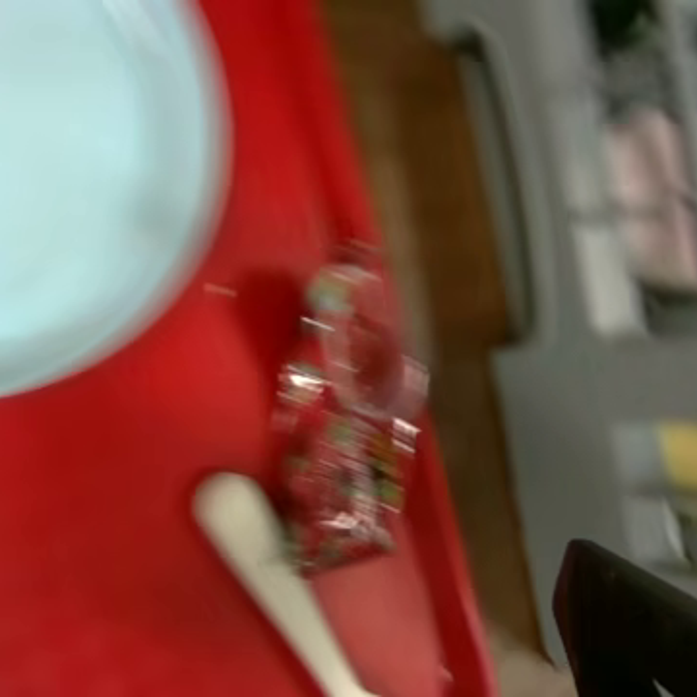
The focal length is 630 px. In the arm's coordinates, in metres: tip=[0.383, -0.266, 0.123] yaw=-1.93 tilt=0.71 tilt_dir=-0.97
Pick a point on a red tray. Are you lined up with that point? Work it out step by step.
Red tray: pixel (45, 477)
Spot straight below the gripper: (82, 484)
Gap right in the picture: about -0.013 m
Gap up in the picture: about 0.003 m
Picture right, in the arm's axes = (cos(yaw), sin(yaw)) = (cos(-1.93), sin(-1.93)) = (-0.352, -0.936)
Picture up, in the arm's axes = (-sin(yaw), cos(yaw)) = (0.936, -0.352)
Move = gap right * picture right + gap up * picture up = -0.013 * (-0.352, -0.936) + 0.003 * (0.936, -0.352) = (0.007, 0.011) m
Goal = tip + move = (0.383, -0.266) + (0.007, 0.011) = (0.390, -0.255) m
Distance to move = sqrt(0.007^2 + 0.011^2) = 0.013 m
Lined up (within 0.02 m)? 0.013 < 0.02, so yes
